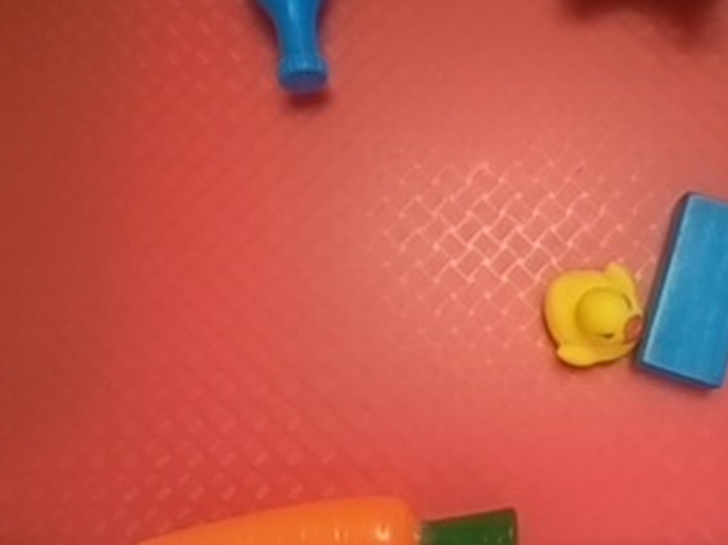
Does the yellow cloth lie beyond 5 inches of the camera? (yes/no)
Not in view

Let me check the distance from pixel (299, 299) to pixel (407, 127). Give it in inches.
2.9

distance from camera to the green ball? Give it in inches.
No green ball in view

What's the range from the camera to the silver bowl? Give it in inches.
No silver bowl in this image

Locate a small yellow rubber duck with one point.
(598, 314)

Give me the range from the camera to pixel (657, 230). Give it in inches.
11.7

